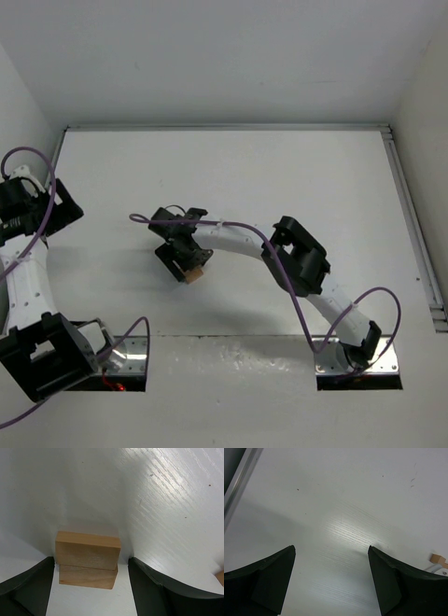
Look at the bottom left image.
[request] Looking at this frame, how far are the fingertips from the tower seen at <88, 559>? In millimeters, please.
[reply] 16 millimeters from the fingertips.
